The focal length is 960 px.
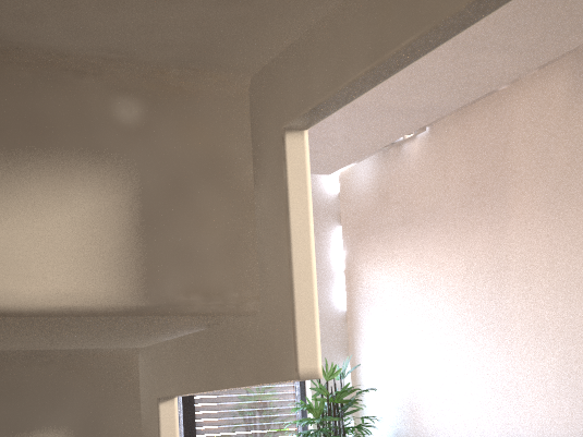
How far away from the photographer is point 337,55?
0.59m

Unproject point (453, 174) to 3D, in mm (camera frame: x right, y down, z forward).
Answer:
(1307, -350, 7785)

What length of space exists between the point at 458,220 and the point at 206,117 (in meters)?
7.14

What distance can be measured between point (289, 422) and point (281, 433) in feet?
0.42

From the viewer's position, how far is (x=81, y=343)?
848 millimetres

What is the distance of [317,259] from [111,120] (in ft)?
28.2

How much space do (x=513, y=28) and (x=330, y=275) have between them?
3958mm

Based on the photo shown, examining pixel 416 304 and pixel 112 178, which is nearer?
pixel 112 178

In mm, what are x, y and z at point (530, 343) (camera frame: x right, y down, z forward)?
(1718, 896, 6816)

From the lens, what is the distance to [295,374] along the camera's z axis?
0.63 metres

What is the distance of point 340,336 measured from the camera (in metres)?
9.19

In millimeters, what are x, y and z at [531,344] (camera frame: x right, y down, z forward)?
(1724, 903, 6805)

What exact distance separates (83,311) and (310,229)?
158mm

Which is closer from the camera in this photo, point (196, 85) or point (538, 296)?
point (196, 85)

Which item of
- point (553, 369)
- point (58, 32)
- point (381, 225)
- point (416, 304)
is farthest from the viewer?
point (381, 225)

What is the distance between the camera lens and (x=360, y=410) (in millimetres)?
8961

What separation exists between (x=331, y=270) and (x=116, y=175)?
8672 millimetres

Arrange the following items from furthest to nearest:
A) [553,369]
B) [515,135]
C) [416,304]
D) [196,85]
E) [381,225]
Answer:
[381,225] > [416,304] > [515,135] > [553,369] > [196,85]

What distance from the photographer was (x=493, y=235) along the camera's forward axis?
7.28m

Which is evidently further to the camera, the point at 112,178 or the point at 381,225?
the point at 381,225

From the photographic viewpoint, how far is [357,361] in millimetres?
9043

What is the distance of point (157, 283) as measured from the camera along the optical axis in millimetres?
654

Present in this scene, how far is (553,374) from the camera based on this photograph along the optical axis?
6576 mm
